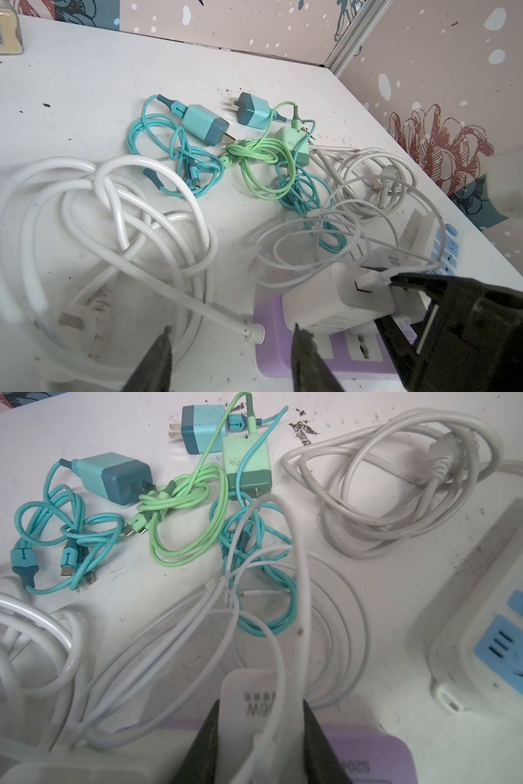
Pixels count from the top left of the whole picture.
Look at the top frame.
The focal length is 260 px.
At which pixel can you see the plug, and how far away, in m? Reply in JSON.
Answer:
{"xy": [333, 302], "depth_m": 0.155}

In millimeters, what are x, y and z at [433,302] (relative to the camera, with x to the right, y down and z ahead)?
(93, 55, 155)

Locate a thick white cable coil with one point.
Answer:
[102, 227]

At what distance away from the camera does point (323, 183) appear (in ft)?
1.204

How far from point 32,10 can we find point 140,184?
0.313 metres

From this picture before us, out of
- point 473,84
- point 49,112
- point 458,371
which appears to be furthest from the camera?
point 473,84

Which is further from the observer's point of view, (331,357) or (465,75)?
(465,75)

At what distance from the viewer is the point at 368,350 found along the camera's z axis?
0.672ft

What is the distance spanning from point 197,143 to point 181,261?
0.477 ft

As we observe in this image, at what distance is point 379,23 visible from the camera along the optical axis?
673 mm

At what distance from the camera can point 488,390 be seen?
117 millimetres

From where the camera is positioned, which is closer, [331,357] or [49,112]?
[331,357]

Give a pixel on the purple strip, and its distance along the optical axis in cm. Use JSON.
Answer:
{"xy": [277, 354], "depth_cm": 17.1}

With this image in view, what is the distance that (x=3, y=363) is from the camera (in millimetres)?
126

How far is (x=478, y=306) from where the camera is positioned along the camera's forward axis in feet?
0.418

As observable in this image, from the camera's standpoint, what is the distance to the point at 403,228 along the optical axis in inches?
16.50

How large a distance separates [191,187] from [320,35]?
600 mm

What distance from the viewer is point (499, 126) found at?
555 mm

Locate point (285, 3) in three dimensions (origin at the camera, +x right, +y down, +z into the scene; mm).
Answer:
(44, -374, 546)

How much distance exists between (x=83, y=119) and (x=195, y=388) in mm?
248
